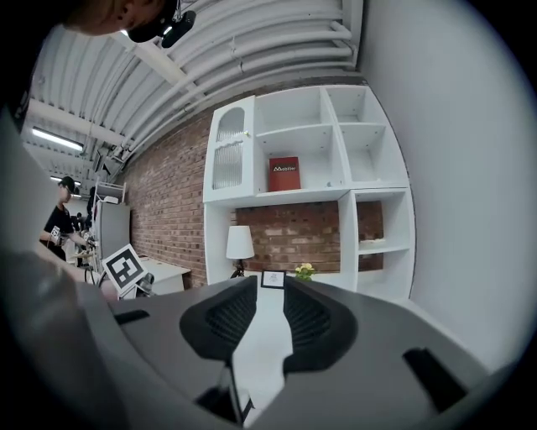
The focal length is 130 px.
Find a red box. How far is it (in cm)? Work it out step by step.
Location: (284, 175)
Endpoints: (269, 174), (299, 174)
Size in the image = 299 − 269 = 30 px
Real size ≈ 16.8 cm
Distance from the camera = focal length × real size / size in the image = 130 × 16.8 / 30 = 72.8 cm
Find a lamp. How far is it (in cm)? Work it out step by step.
Location: (239, 249)
Endpoints: (226, 251), (253, 251)
Size in the image = 253 − 226 = 27 px
Real size ≈ 14.5 cm
Distance from the camera = focal length × real size / size in the image = 130 × 14.5 / 27 = 69.8 cm
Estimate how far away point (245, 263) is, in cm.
87.7
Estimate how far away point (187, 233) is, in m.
1.058
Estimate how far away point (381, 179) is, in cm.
56.2
